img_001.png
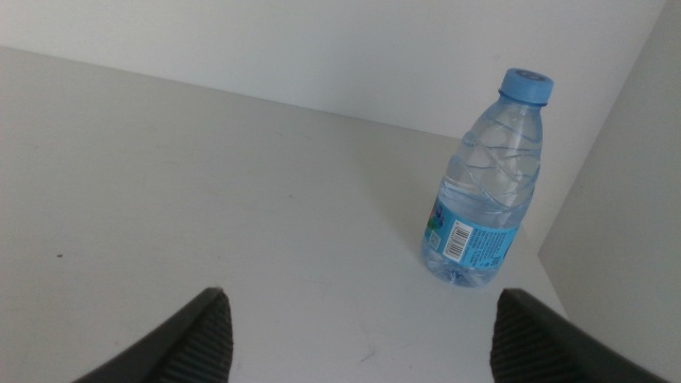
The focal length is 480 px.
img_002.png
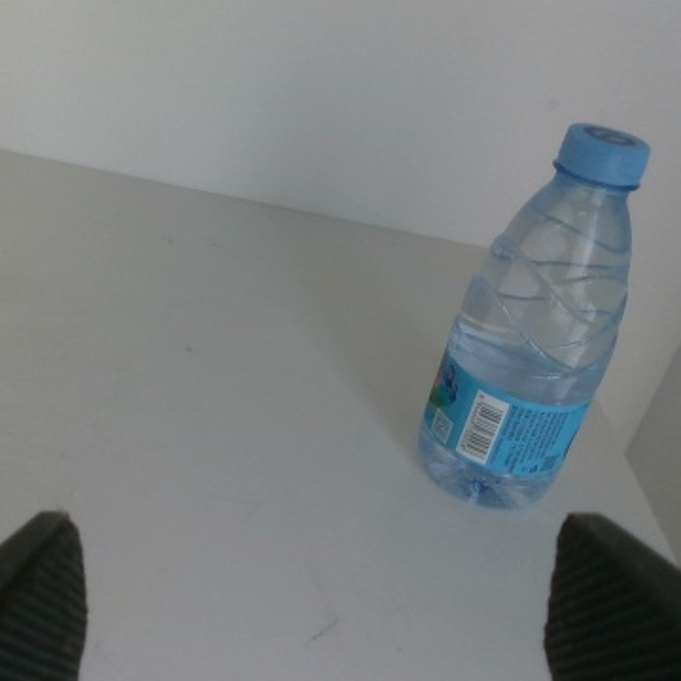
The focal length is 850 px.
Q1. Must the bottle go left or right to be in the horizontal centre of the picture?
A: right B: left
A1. B

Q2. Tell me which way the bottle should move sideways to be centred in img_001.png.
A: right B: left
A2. B

